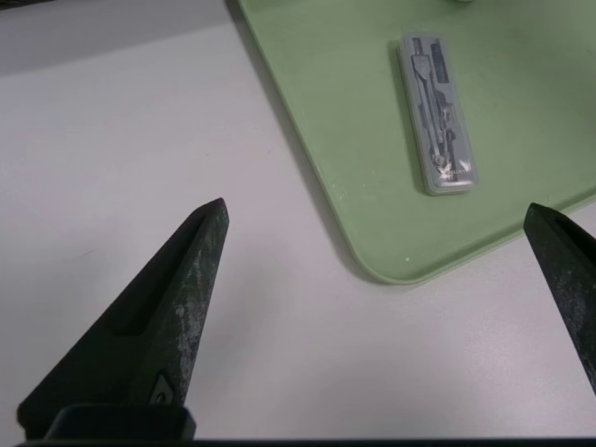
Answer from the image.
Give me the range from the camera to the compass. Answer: ~28.0 centimetres
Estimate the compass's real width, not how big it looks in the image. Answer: ~3.7 centimetres
